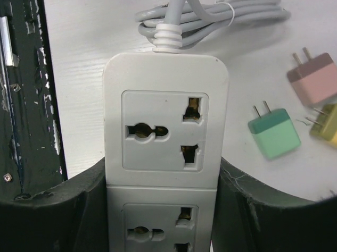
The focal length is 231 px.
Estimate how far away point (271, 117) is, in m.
0.255
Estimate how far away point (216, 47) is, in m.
0.286
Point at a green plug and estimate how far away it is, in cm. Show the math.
Location: (274, 133)
Opposite edges: (254, 137), (290, 119)
Size in pixels = √((290 − 254)² + (137 − 119)²) = 40 px
True size ≈ 4.3 cm
Distance from the camera = focal length × true size / size in pixels = 231 × 4.3 / 40 = 24.8 cm
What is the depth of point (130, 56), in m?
0.086
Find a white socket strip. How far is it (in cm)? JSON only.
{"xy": [164, 130], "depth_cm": 9.4}
